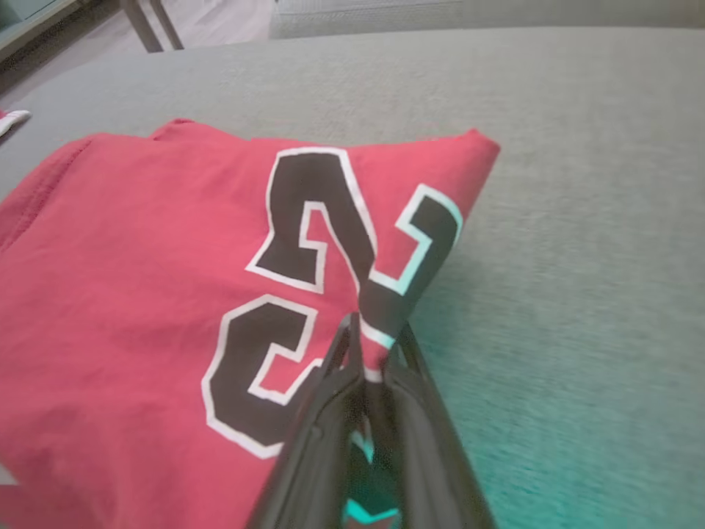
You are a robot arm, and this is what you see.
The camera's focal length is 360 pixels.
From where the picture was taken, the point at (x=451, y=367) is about 11.9 centimeters away.
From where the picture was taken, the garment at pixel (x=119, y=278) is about 13.8 centimeters away.
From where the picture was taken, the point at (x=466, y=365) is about 11.8 centimeters away.
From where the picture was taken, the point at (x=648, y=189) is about 14.2 centimeters away.
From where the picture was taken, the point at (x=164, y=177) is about 15.9 centimeters away.
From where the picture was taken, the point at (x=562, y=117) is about 18.0 centimeters away.
